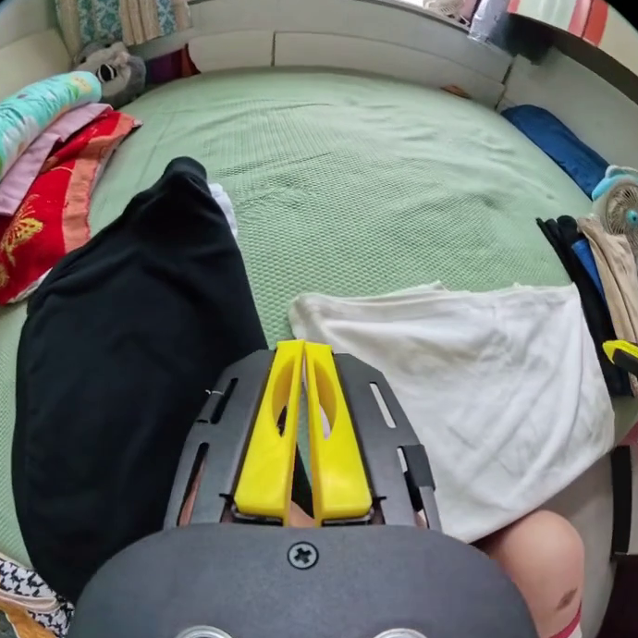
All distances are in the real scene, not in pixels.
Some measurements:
Q: How far is the point at 153,388 away from the point at 371,224?
A: 0.384 metres
Q: If I'm looking through this camera, how far away is the point at 516,240?
A: 0.460 metres
Q: Does the point at 494,535 fall at a range of less than 0.2 metres from the camera? True or false?
A: false
